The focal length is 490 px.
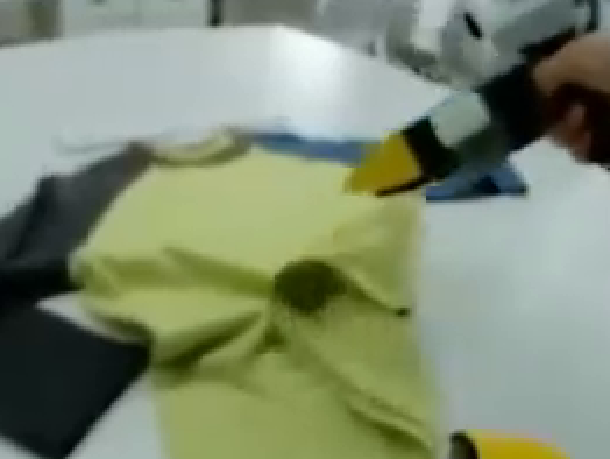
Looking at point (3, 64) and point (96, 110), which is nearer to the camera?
point (96, 110)

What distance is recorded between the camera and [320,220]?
0.42 meters

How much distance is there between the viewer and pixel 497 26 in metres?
0.26

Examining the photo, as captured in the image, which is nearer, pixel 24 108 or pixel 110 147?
pixel 110 147

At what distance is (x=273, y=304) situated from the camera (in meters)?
0.29

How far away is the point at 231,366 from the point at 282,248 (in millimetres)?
129

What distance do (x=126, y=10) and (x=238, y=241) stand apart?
2232mm

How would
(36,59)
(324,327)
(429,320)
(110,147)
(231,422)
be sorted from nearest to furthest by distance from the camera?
(231,422), (324,327), (429,320), (110,147), (36,59)

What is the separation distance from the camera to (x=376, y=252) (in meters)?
0.33

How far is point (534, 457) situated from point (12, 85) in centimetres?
77.7

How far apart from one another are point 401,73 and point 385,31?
1903 millimetres

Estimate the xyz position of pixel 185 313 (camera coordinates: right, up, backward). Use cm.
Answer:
(-7.0, -5.0, -28.4)

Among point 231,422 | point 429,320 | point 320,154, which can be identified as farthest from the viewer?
point 320,154

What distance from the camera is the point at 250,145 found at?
52.8cm

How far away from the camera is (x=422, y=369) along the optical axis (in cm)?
27.8

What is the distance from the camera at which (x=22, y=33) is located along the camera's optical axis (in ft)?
11.21

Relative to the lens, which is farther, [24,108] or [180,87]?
[180,87]

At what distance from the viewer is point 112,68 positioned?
0.75m

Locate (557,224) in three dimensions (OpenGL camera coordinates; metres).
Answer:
(0.288, 0.005, -0.507)

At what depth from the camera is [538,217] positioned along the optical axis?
513mm

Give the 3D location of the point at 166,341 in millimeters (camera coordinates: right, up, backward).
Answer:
(-71, -59, -247)

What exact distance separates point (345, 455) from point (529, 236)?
33.4cm

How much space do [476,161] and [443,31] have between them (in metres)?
3.88
